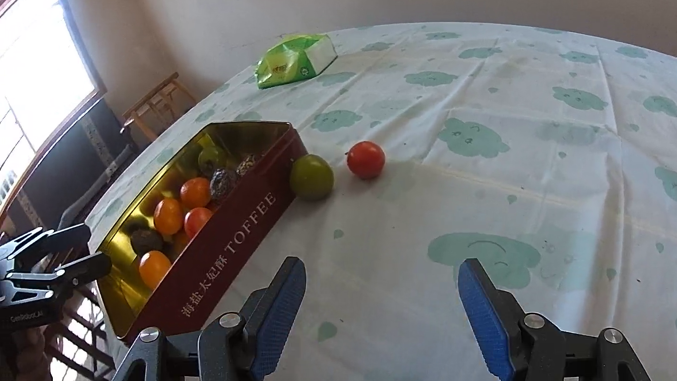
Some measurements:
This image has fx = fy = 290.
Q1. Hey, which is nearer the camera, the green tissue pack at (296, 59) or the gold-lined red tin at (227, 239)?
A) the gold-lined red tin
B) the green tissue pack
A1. A

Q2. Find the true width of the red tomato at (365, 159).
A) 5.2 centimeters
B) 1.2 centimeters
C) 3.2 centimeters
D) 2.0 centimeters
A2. C

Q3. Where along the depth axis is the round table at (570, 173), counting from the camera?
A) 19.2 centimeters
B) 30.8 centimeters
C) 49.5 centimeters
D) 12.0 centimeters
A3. A

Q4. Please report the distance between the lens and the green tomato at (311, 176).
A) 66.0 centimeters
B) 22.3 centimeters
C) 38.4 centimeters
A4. B

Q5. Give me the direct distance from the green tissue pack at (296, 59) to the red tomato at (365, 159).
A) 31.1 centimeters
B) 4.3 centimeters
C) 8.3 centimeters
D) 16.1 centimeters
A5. A

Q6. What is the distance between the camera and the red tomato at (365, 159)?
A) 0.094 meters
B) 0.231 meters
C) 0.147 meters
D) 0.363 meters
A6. B

